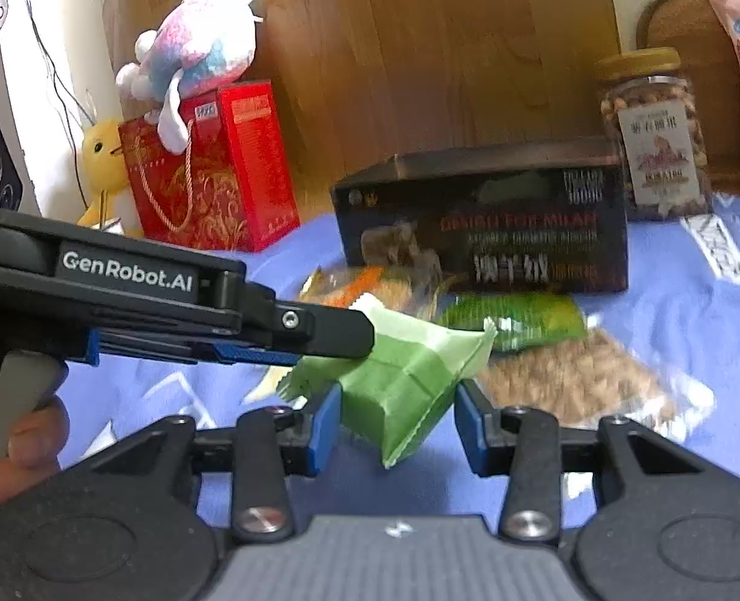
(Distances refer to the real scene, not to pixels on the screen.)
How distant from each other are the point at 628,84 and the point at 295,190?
43.6 centimetres

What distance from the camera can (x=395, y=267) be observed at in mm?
302

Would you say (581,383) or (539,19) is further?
(539,19)

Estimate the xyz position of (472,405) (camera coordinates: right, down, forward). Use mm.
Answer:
(27, 28, 115)

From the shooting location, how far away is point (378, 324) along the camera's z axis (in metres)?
0.156

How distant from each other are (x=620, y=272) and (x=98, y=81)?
85.9cm

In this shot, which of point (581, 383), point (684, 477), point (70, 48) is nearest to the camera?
point (684, 477)

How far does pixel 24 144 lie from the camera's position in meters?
0.618

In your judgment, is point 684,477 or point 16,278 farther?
point 16,278

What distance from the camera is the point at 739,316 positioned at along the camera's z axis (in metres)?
0.187

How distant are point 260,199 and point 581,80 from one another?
0.384 m

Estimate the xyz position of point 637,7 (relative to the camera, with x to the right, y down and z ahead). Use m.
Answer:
(0.275, -0.304, 0.340)

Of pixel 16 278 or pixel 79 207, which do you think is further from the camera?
pixel 79 207

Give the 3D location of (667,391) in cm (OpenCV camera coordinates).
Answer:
(12.6, 4.0, 16.2)

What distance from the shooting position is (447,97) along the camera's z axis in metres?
0.470

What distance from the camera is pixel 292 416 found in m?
0.104

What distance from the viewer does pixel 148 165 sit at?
52.3 cm

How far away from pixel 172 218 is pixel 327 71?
0.892 feet

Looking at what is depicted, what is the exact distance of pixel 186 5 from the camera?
0.421 metres

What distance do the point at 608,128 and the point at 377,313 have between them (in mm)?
323

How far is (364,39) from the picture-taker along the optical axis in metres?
0.467

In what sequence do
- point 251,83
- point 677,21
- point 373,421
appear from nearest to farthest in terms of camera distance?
1. point 373,421
2. point 677,21
3. point 251,83

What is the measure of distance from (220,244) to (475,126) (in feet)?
1.090
